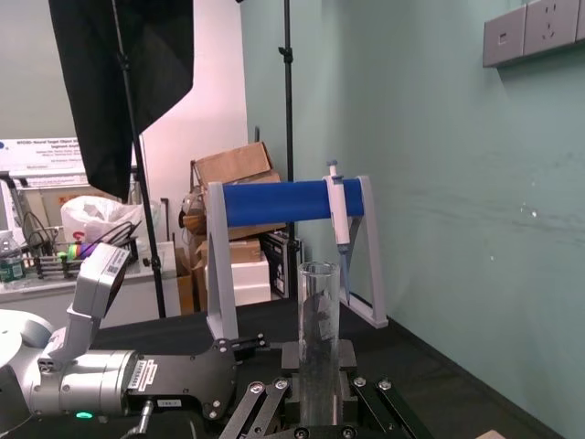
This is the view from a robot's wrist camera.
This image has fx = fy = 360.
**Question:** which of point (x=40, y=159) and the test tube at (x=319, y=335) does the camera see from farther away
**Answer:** point (x=40, y=159)

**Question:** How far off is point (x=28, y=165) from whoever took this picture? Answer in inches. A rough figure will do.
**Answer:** 94

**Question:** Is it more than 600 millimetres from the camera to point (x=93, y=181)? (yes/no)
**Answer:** Yes

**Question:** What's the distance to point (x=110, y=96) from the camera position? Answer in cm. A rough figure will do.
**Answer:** 104

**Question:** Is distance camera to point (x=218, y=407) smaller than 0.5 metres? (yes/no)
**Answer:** Yes

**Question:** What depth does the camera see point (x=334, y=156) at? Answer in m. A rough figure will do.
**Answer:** 1.45

